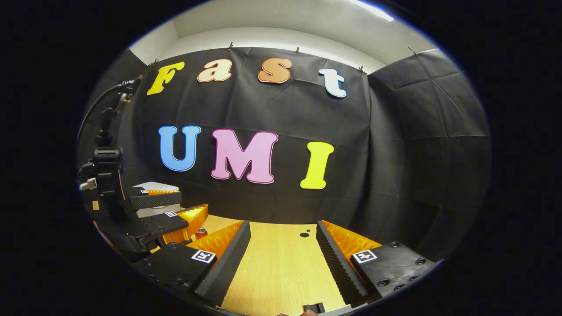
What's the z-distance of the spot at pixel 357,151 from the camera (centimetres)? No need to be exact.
Close to 91 cm.
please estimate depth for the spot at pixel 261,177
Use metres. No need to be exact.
About 0.86 m from the camera.
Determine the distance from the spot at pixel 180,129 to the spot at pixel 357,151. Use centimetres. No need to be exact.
I'd say 126 cm.
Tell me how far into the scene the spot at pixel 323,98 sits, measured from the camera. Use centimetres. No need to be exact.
Roughly 84 cm from the viewpoint.
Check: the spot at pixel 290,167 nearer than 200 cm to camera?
Yes
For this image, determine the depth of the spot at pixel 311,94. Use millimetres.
That's 831 mm.
